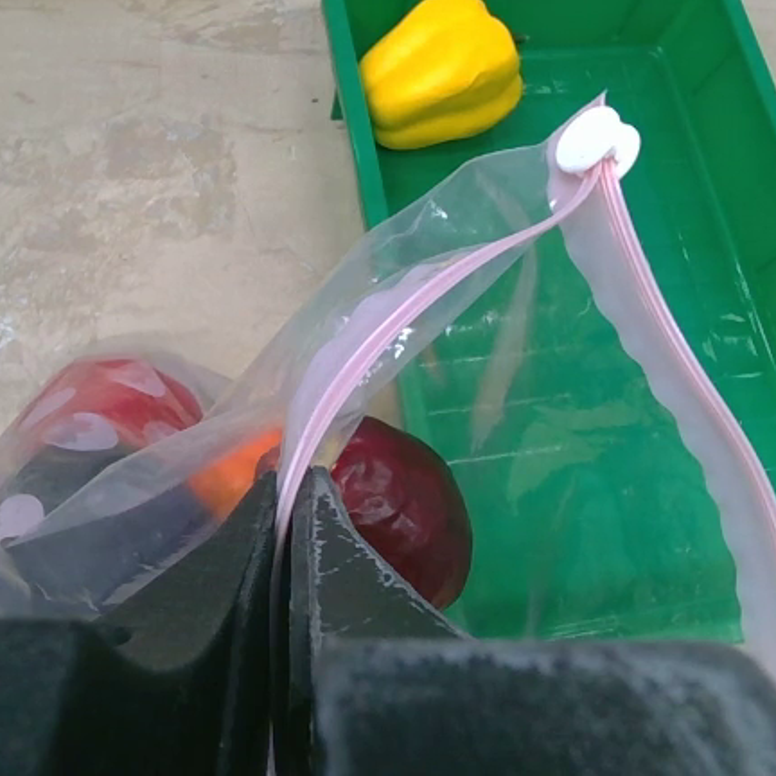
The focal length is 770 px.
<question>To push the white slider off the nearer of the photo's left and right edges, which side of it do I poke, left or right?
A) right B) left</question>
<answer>B) left</answer>
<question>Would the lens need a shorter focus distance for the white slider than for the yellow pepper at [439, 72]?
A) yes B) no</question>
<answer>A) yes</answer>
